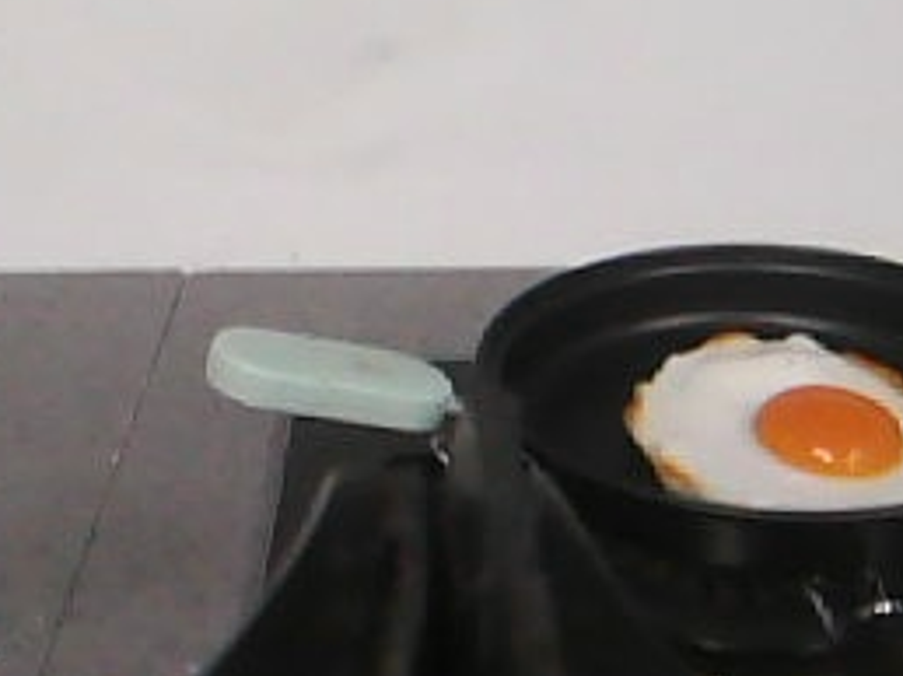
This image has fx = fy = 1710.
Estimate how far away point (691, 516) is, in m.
0.420
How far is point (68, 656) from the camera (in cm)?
51.3
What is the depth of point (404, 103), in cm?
75.9
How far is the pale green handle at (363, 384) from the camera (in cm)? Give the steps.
Actual size ≈ 6.4 cm
Edge pixels: (207, 361), (453, 398)
Size in pixels = √((453 − 207)² + (398 − 361)²) = 249 px
Depth = focal length × actual size / size in pixels = 1710 × 6.4 / 249 = 44.0 cm
